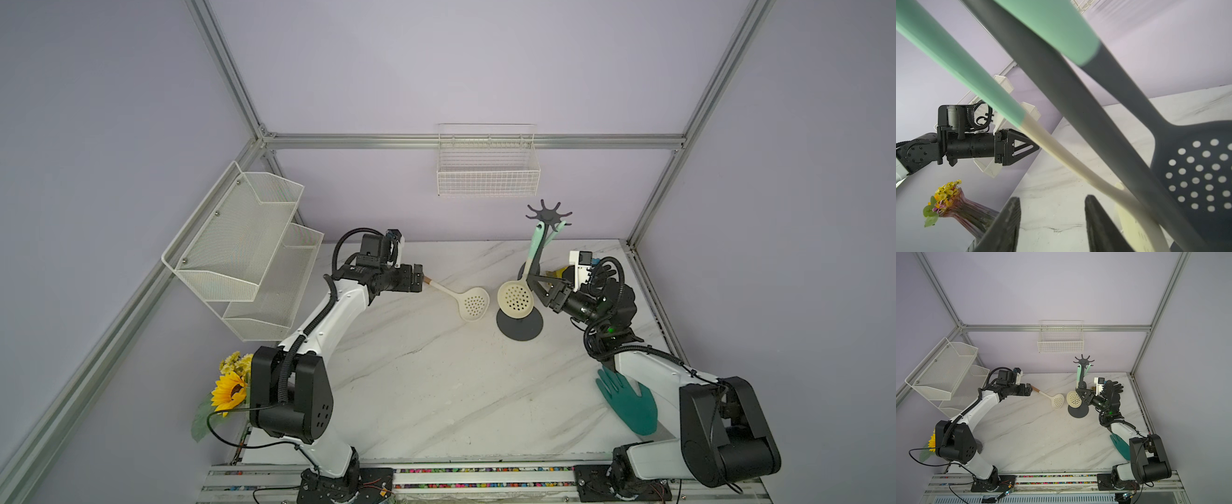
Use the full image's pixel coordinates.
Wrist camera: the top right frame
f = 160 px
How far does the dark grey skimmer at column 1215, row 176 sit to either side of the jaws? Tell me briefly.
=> Approximately 0.149 m right.
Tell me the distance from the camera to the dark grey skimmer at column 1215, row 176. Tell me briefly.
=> 0.141 m from the camera.
